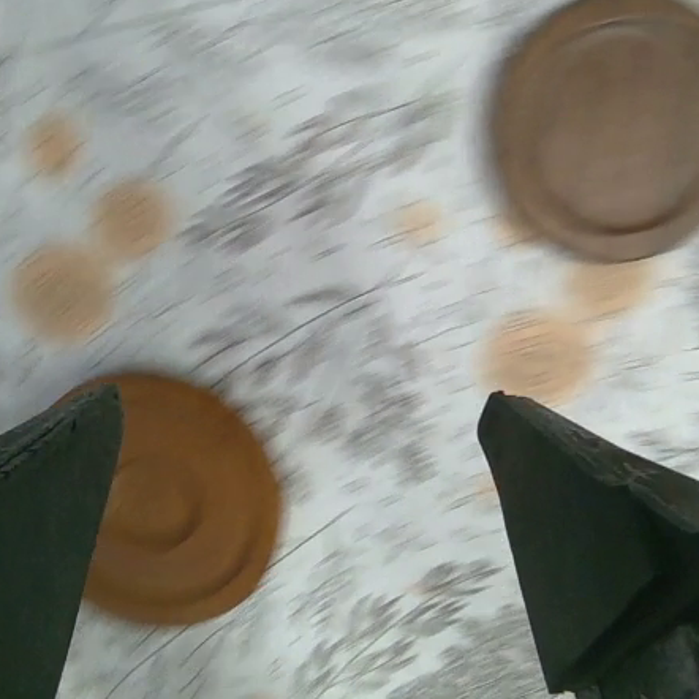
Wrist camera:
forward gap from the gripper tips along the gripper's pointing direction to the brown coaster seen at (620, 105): 12.4 cm
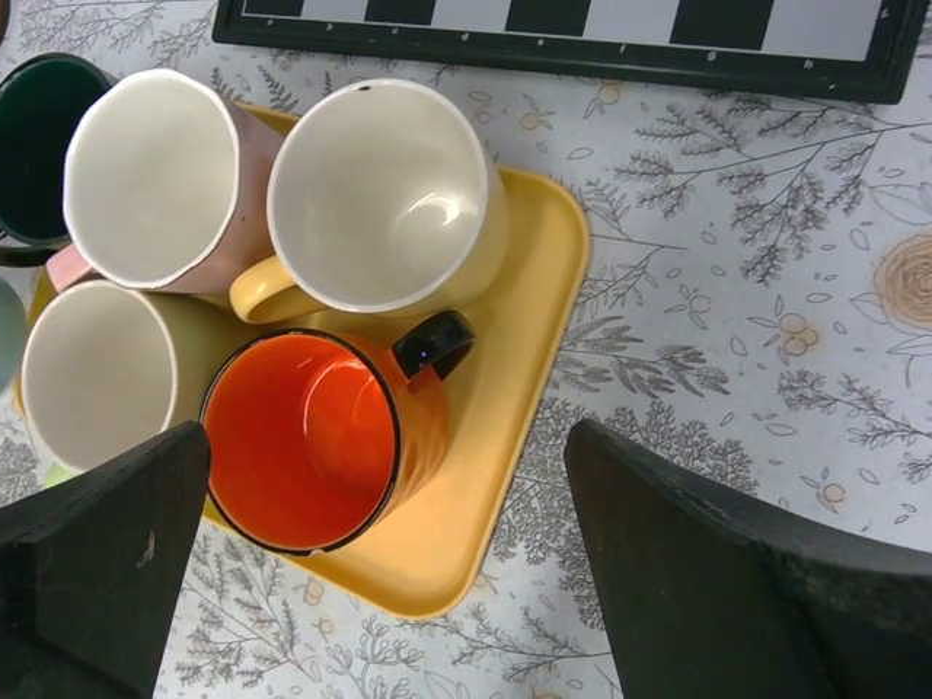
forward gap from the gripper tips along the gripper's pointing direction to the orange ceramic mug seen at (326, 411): 10.4 cm
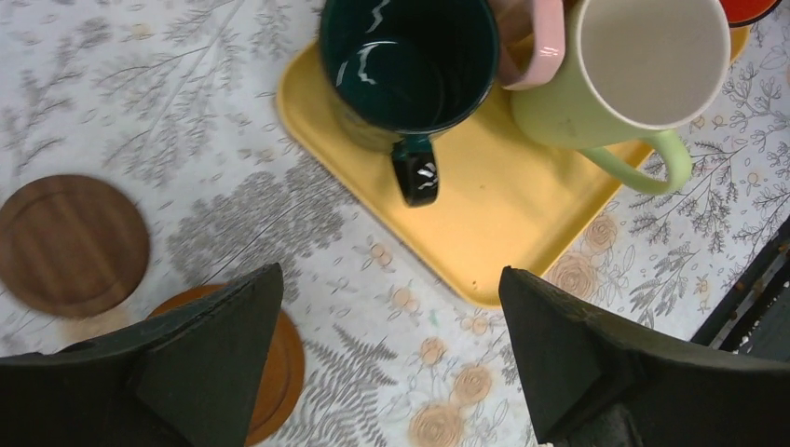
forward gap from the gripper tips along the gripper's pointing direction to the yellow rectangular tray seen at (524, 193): 12.2 cm
